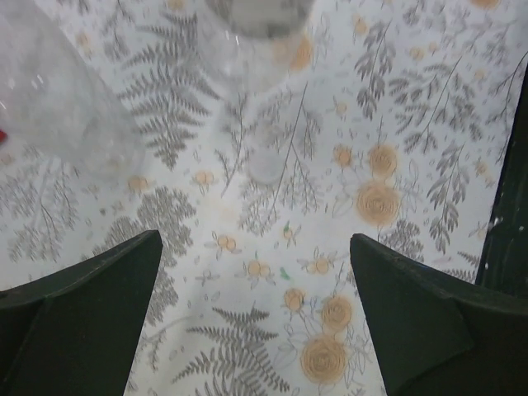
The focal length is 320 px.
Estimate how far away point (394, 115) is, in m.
0.313
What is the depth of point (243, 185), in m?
0.296
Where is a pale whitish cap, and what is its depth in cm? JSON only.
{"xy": [266, 164], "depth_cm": 29.9}
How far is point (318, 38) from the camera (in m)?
0.320
